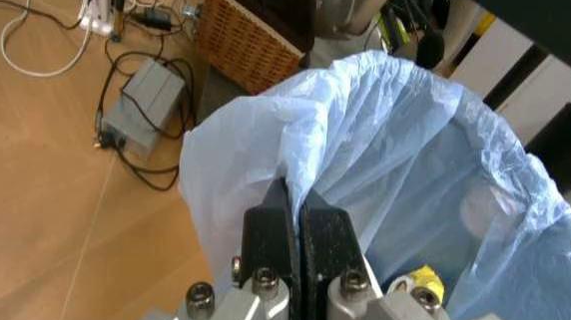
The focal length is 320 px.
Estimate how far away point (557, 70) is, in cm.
137.3
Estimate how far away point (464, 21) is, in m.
0.955
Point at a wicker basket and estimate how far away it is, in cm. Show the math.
Position in the image: (239, 43)
Edges: (219, 69), (258, 19)
Apparent size = √((258 - 219)² + (69 - 19)²) = 63 px
True size ≈ 17.1 cm
Depth = focal length × true size / apparent size = 320 × 17.1 / 63 = 86.9 cm
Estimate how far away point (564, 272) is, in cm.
18.7
